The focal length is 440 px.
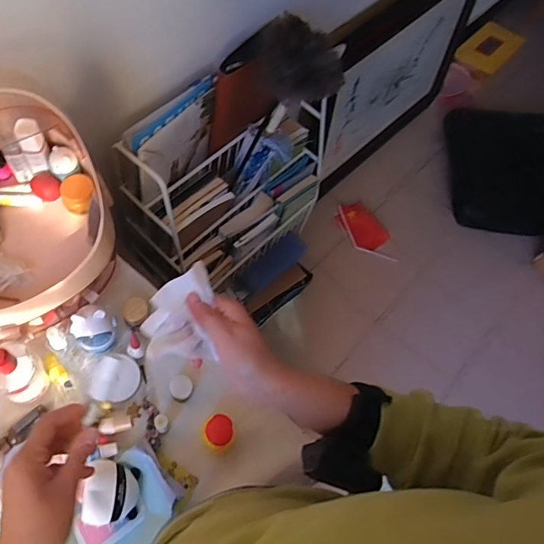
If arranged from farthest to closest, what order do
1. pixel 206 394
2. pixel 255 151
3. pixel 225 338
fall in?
pixel 255 151 > pixel 206 394 > pixel 225 338

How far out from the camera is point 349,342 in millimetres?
1651

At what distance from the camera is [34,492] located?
323mm

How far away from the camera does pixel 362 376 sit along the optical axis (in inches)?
62.74

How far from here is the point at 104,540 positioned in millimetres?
559

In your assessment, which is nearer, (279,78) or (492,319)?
(279,78)

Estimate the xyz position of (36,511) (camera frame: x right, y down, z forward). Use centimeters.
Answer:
(-18.3, 18.6, 31.9)

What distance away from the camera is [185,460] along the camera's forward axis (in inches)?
25.67

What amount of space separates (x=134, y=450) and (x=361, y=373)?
3.601 feet

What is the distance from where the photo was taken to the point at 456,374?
1671mm

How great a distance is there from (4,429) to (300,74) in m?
0.76

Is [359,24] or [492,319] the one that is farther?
[492,319]

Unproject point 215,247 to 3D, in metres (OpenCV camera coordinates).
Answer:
(-0.148, -0.063, 1.097)

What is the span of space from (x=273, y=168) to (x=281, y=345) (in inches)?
28.66

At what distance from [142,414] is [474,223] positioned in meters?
1.63

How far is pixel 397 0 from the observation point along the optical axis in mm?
1403

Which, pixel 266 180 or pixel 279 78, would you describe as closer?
pixel 279 78

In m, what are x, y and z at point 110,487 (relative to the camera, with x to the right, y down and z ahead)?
(-0.217, 0.285, 0.563)

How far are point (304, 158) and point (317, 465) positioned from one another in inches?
36.06

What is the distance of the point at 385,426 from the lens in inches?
17.25

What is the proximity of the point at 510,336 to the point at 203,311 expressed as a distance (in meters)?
1.58

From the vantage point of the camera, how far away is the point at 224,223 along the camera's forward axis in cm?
109.6

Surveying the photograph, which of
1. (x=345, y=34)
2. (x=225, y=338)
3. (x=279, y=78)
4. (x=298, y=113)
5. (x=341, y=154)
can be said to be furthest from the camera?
(x=341, y=154)
